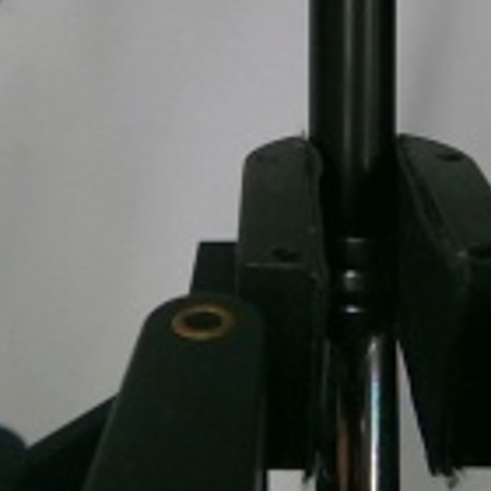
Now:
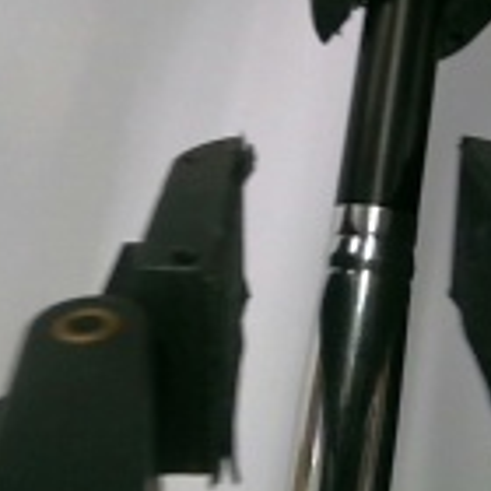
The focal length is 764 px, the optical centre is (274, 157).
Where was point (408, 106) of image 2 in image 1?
moved
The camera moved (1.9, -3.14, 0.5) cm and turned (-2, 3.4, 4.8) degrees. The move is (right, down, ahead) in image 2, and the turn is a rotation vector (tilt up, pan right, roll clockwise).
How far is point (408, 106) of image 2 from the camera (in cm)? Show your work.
Match in image 1: it moved, so can't triangulate
Depth by eye ≈ 10.7 cm
